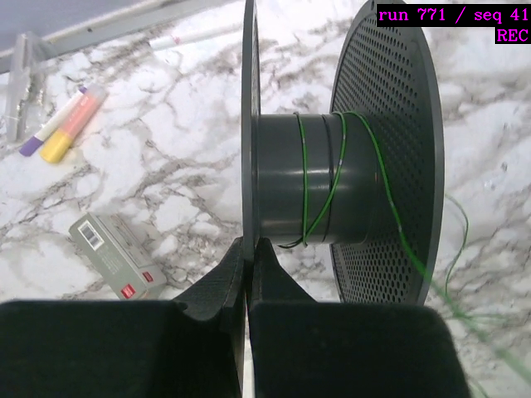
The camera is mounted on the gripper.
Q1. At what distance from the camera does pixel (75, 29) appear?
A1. I'd estimate 44.6 centimeters.

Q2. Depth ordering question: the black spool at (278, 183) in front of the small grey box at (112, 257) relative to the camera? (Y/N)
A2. Y

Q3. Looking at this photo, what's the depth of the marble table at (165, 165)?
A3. Somewhere near 40.9 centimeters.

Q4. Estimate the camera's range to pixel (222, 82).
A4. Looks like 40.8 centimeters.

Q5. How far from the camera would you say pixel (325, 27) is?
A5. Close to 39.5 centimeters.

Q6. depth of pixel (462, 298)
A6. Maybe 35.0 centimeters.

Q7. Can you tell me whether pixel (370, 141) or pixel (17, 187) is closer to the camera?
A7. Pretty sure it's pixel (370, 141).

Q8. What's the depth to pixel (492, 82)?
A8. Pixel (492, 82) sits about 36.3 centimeters away.

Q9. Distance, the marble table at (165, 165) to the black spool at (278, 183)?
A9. About 28.3 centimeters apart.

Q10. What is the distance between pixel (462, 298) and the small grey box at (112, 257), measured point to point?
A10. 38.3 centimeters

